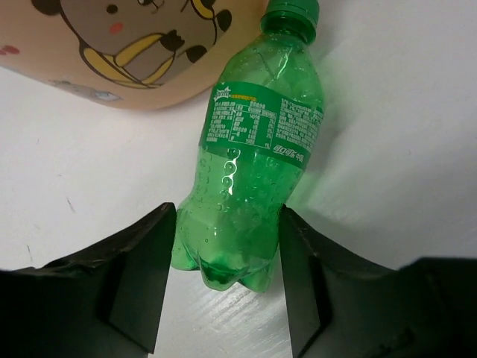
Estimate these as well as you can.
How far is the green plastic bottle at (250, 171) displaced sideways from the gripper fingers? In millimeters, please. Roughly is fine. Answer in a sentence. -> The left-right offset of the green plastic bottle at (250, 171) with respect to the end effector is 11 millimeters right.
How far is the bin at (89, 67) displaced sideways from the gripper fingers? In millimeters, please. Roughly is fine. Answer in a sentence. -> The left-right offset of the bin at (89, 67) with respect to the end effector is 76 millimeters left.
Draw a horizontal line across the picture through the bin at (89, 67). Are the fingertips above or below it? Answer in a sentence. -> In the picture, the fingertips are below the bin at (89, 67).
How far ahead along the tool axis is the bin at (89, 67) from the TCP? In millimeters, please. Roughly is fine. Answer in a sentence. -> The approach depth from the fingertips to the bin at (89, 67) is about 66 millimeters.
